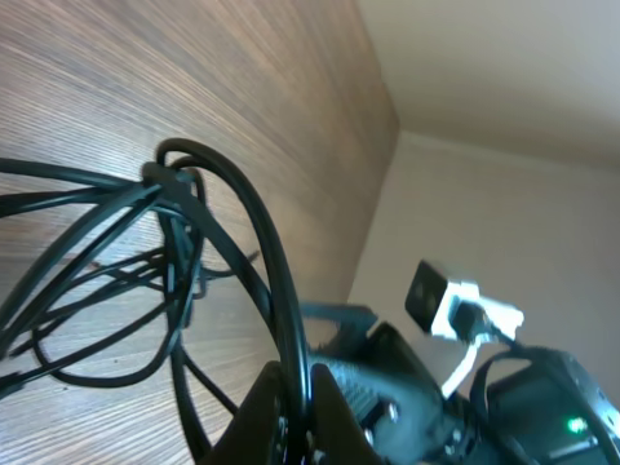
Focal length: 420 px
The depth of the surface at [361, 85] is 0.68 m.
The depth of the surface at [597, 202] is 0.88 m.
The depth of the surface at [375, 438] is 0.24 m.
